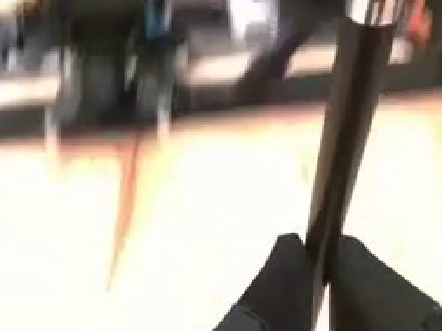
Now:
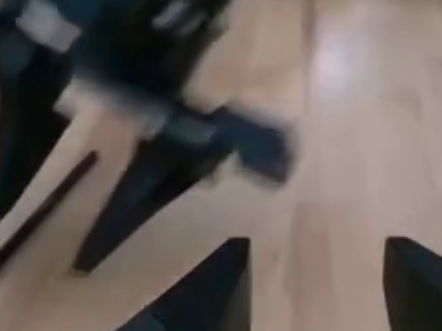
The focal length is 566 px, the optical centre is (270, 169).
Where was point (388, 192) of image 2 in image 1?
out of view
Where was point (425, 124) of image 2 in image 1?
hidden
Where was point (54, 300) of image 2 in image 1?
out of view
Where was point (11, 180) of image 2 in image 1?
out of view
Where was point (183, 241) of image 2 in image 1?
out of view
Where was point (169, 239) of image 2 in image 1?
out of view
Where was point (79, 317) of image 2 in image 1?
out of view
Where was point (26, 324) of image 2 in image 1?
out of view
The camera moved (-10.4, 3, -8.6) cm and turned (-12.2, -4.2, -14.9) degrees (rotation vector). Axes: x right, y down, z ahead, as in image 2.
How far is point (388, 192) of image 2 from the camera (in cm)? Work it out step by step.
Same point in image 1: out of view, so can't triangulate
Depth by eye ≈ 36.0 cm
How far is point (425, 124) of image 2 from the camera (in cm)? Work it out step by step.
Same point in image 1: hidden, so can't triangulate
Depth by eye ≈ 42.5 cm
